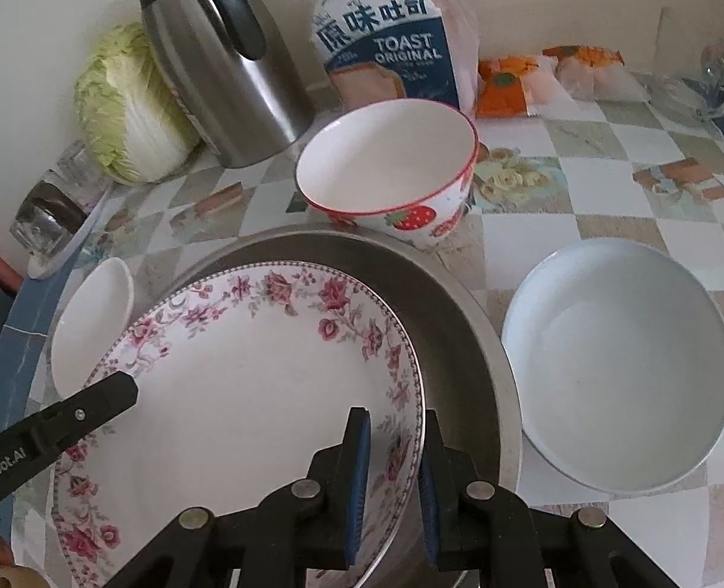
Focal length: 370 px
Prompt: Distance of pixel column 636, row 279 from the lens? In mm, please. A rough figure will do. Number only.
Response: 141

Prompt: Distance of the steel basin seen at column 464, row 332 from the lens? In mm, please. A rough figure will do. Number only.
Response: 143

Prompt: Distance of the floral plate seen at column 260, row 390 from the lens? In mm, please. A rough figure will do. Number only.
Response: 167

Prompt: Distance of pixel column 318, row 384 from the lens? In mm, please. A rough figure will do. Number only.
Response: 159

